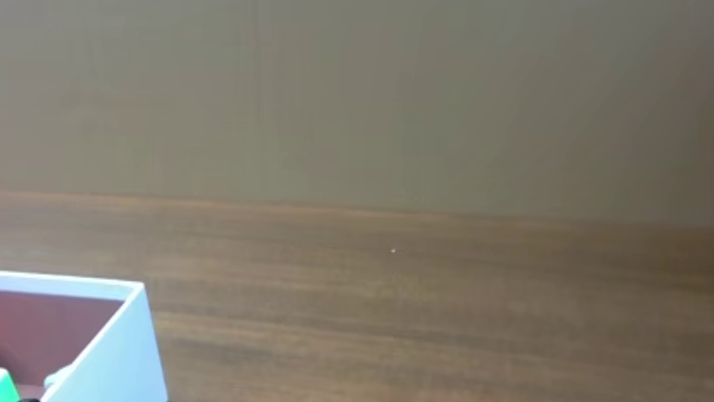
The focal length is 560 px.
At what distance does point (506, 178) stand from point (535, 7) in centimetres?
17.2

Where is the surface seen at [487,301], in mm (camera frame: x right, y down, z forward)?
(108, 84, 467)

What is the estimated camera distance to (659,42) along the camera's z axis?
1.745ft

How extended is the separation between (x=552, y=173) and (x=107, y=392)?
0.478 m

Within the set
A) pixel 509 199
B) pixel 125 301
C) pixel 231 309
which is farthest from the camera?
pixel 509 199

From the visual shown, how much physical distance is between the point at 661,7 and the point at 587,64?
75 mm

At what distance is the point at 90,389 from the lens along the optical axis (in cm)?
26.4

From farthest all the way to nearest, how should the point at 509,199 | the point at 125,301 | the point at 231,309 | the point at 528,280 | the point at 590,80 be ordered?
the point at 509,199 → the point at 590,80 → the point at 528,280 → the point at 231,309 → the point at 125,301

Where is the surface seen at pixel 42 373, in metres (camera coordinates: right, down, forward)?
(-0.212, 0.116, 0.362)

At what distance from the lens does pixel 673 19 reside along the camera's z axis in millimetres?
523

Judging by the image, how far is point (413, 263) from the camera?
0.526 meters

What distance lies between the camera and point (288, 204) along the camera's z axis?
2.140 feet

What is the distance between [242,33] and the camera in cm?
58.5

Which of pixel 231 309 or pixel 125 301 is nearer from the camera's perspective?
pixel 125 301

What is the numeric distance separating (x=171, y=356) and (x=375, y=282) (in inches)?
7.28

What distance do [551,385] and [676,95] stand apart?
1.096 ft

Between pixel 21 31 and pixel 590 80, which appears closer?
pixel 590 80

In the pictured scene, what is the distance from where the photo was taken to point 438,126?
0.595m

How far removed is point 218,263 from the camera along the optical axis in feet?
1.728

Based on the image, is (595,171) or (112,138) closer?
(595,171)

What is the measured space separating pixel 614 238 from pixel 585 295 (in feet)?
0.411

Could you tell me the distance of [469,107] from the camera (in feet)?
1.909

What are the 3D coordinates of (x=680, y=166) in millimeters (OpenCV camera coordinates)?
(324, -34, 575)
